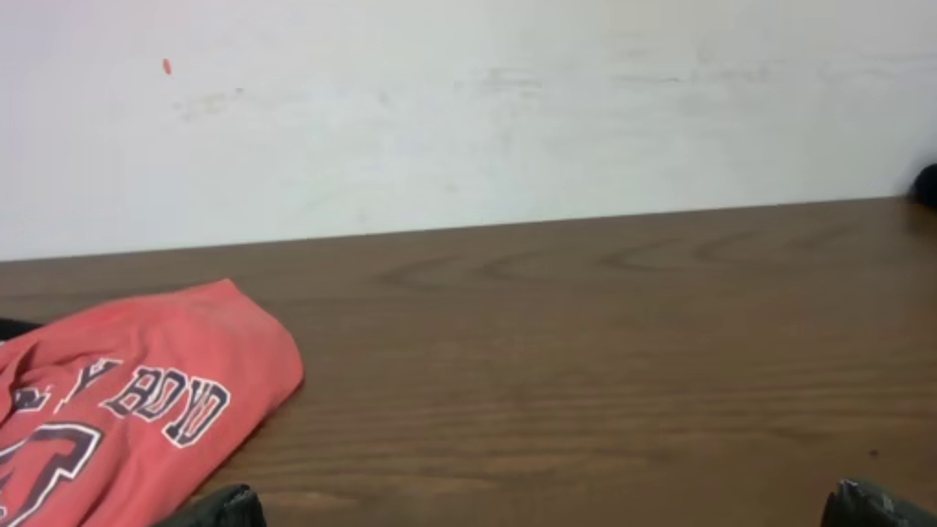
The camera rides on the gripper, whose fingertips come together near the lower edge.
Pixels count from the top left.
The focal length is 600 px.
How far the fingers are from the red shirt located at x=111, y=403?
36.7 cm in a straight line.
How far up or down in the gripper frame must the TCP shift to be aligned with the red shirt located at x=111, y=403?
It's 13.7 cm down in the gripper's frame.
